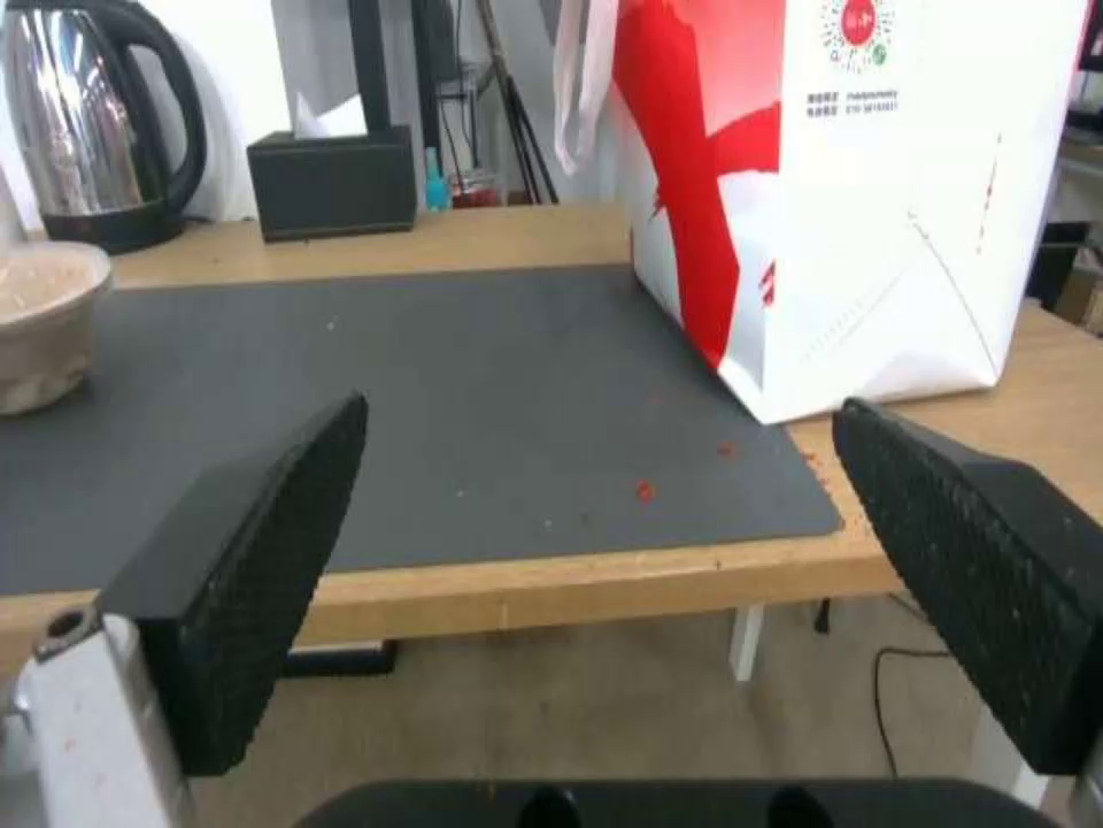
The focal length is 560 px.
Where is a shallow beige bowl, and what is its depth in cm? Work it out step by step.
Location: (44, 283)
Endpoints: (55, 243), (55, 399)
Size in pixels = 399 - 243 = 156 px
Physical size ≈ 12.2 cm
Depth = focal length · physical size / size in pixels = 560 · 12.2 / 156 = 43.8 cm
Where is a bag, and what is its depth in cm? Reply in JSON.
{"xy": [837, 162], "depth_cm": 34.5}
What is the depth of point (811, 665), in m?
1.281
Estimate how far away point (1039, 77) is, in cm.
34.1
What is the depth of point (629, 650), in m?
1.308
